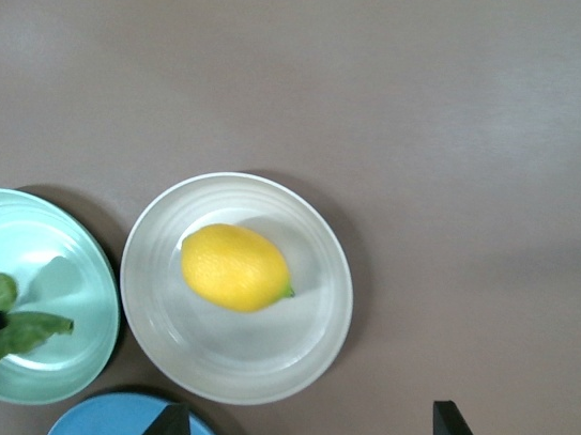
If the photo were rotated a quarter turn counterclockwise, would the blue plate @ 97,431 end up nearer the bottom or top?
bottom
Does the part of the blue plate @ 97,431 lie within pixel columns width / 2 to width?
no
